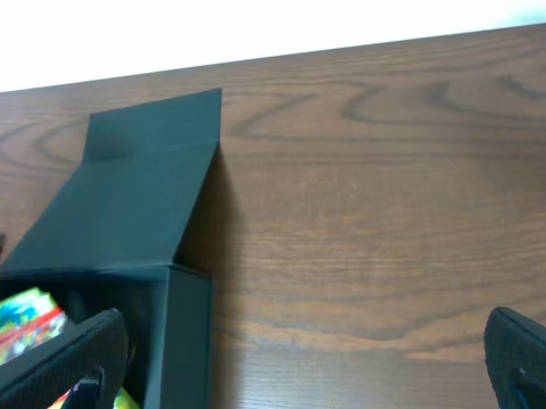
the lid at 110,225 left-right relation to gripper: Left.
